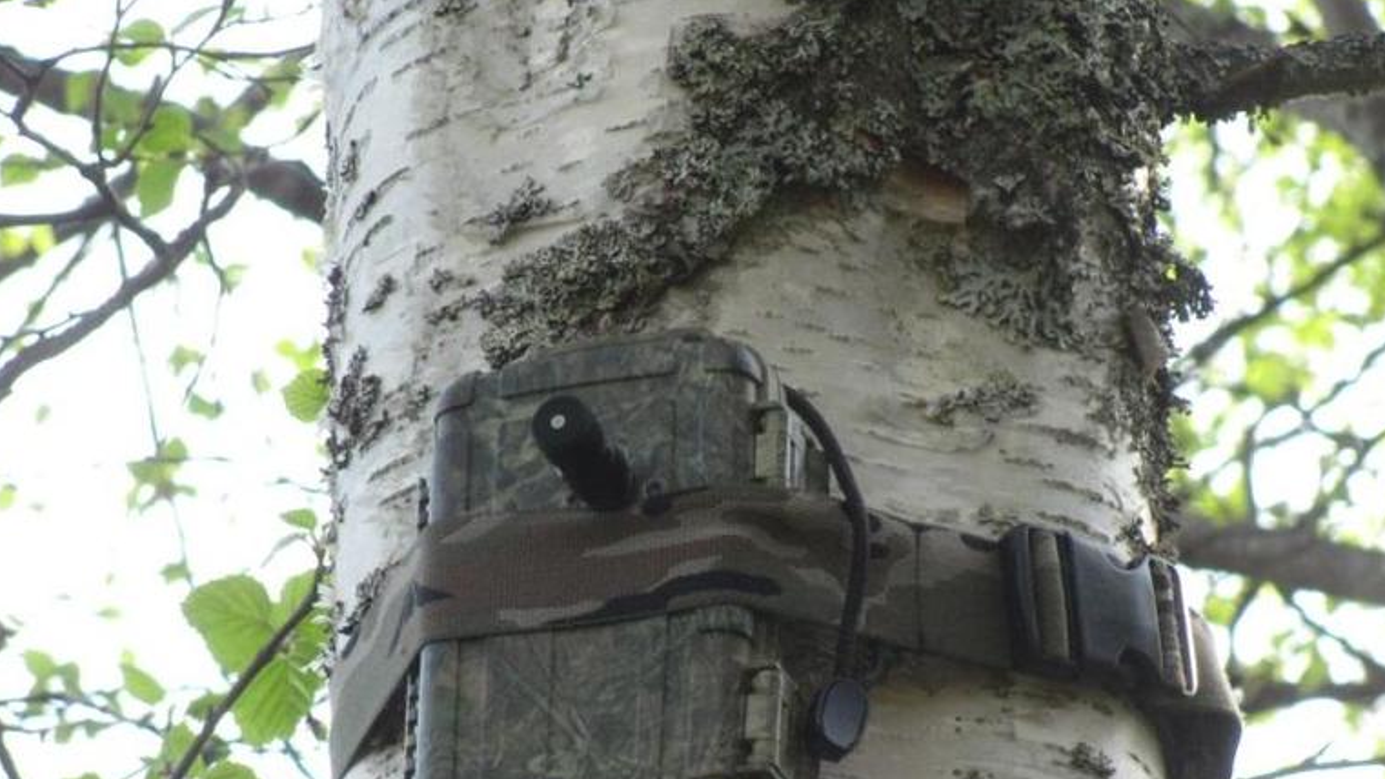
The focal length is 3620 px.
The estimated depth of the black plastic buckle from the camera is 1.4 metres.
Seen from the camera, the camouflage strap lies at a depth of 1.3 metres.
